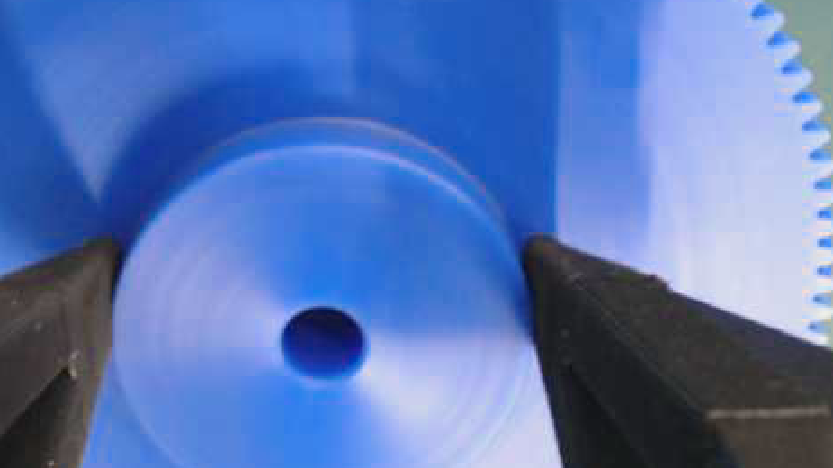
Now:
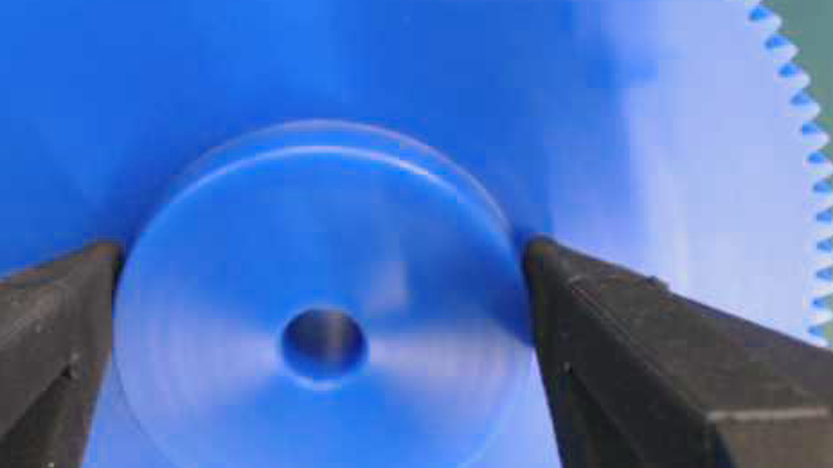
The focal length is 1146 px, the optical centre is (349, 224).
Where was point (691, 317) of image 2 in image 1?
on the gripper
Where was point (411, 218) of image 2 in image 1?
moved
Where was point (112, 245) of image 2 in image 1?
moved
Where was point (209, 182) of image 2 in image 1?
moved
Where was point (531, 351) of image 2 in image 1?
moved
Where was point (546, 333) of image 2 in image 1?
on the gripper
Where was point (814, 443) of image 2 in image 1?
on the gripper
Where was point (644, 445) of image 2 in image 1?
on the gripper
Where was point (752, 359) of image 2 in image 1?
on the gripper
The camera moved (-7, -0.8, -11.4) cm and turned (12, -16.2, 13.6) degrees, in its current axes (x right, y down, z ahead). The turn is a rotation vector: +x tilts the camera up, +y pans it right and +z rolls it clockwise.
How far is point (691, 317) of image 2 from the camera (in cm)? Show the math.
Match in image 1: it moves with the camera, so can't triangulate
Depth ≈ 12.0 cm
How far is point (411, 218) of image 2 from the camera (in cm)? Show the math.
Match in image 1: it moved, so can't triangulate
Depth ≈ 15.6 cm
